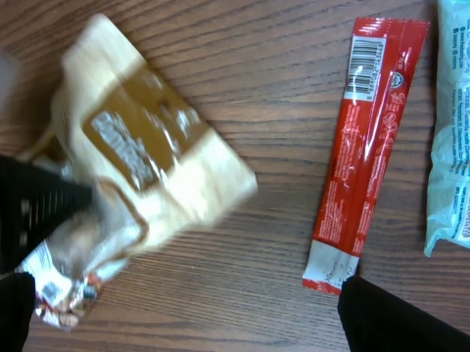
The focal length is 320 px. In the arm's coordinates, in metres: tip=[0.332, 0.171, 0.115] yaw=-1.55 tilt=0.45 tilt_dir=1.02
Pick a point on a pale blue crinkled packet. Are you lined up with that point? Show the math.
Pale blue crinkled packet: pixel (467, 127)
Where the gripper would land: (262, 195)
Error right in the image: about 0.093 m
Error up in the image: about 0.046 m
Image right, in the arm's axes = (cos(yaw), sin(yaw)) = (cos(-1.55), sin(-1.55)) = (0.021, -1.000)
Image up, in the arm's axes = (-sin(yaw), cos(yaw)) = (1.000, 0.021)
Move = error right * image right + error up * image up = 0.093 * (0.021, -1.000) + 0.046 * (1.000, 0.021) = (0.048, -0.092) m
Goal = tip + move = (0.332, 0.171) + (0.048, -0.092) = (0.380, 0.079) m
Length of the move = sqrt(0.048^2 + (-0.092)^2) = 0.104 m
Lined up (within 0.02 m)? 0.104 >= 0.02, so no
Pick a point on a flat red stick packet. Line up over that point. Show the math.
Flat red stick packet: pixel (363, 147)
Where the gripper would land: (262, 195)
Error right in the image: about 0.055 m
Error up in the image: about 0.035 m
Image right, in the arm's axes = (cos(yaw), sin(yaw)) = (cos(-1.55), sin(-1.55)) = (0.021, -1.000)
Image up, in the arm's axes = (-sin(yaw), cos(yaw)) = (1.000, 0.021)
Move = error right * image right + error up * image up = 0.055 * (0.021, -1.000) + 0.035 * (1.000, 0.021) = (0.036, -0.054) m
Goal = tip + move = (0.332, 0.171) + (0.036, -0.054) = (0.368, 0.117) m
Length of the move = sqrt(0.036^2 + (-0.054)^2) = 0.065 m
Lined up already (within 0.02 m)? 0.065 >= 0.02, so no
